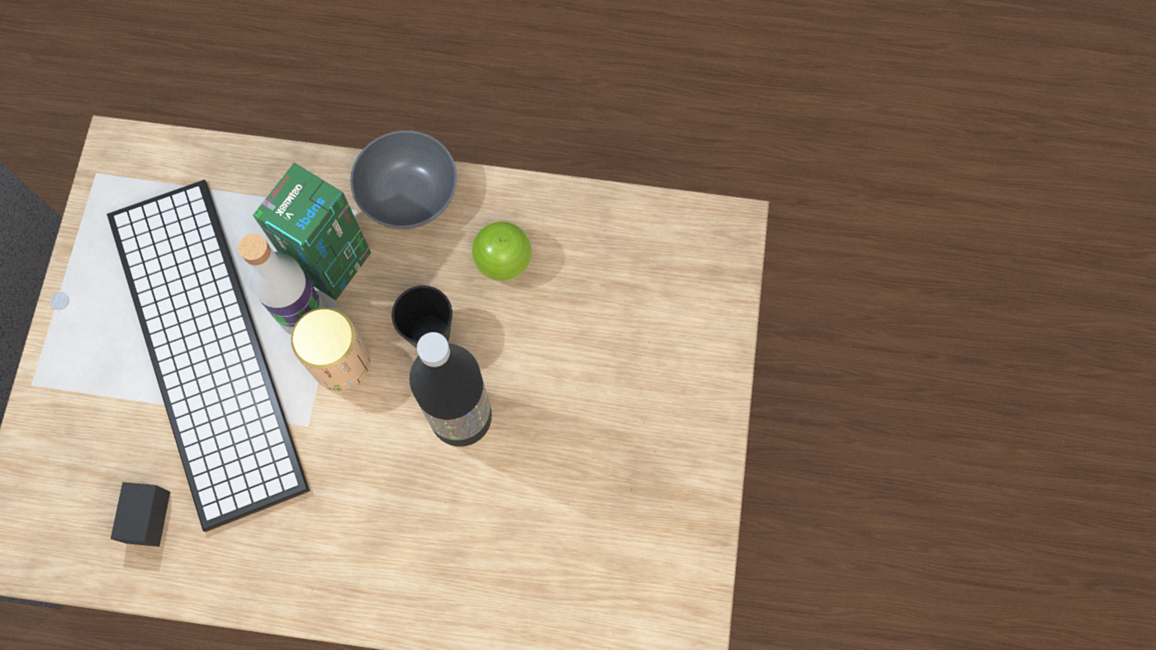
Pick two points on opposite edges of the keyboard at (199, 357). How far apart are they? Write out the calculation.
Real span ~ 13.1 cm
Edge pixels: (155, 372), (259, 337)
Span in pixels = sqrt((259 - 155)**2 + (372 - 337)**2) = 110 px
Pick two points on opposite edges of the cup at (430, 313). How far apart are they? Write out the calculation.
Real span ~ 7.4 cm
Edge pixels: (392, 323), (452, 308)
Span in pixels = sqrt((452 - 392)**2 + (323 - 308)**2) = 62 px
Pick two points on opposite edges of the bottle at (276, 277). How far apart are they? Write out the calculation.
Real span ~ 5.9 cm
Edge pixels: (255, 295), (297, 261)
Span in pixels = sqrt((297 - 255)**2 + (295 - 261)**2) = 54 px
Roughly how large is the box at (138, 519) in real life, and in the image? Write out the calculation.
Real span ~ 6.7 cm
Edge pixels: (134, 543), (146, 484)
Span in pixels = sqrt((146 - 134)**2 + (543 - 484)**2) = 60 px
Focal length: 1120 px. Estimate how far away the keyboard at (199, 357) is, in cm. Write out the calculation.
Distance from the camera = focal length * real span / span in pixels = 1120 * 13.1 / 110 = 133.4 cm
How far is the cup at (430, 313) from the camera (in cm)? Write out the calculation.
Distance from the camera = focal length * real span / span in pixels = 1120 * 7.4 / 62 = 133.7 cm
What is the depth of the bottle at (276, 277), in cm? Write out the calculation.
Distance from the camera = focal length * real span / span in pixels = 1120 * 5.9 / 54 = 122.4 cm
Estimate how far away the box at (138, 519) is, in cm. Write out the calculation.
Distance from the camera = focal length * real span / span in pixels = 1120 * 6.7 / 60 = 125.1 cm
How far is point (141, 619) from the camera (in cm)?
211.4
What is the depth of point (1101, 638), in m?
2.120
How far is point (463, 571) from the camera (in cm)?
130.9
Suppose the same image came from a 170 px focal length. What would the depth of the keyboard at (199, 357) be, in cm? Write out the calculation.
Distance from the camera = focal length * real span / span in pixels = 170 * 13.1 / 110 = 20.2 cm
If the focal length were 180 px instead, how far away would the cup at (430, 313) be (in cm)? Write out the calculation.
Distance from the camera = focal length * real span / span in pixels = 180 * 7.4 / 62 = 21.5 cm
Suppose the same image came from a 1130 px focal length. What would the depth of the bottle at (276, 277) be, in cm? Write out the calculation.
Distance from the camera = focal length * real span / span in pixels = 1130 * 5.9 / 54 = 123.5 cm
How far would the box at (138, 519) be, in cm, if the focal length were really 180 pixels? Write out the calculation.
Distance from the camera = focal length * real span / span in pixels = 180 * 6.7 / 60 = 20.1 cm
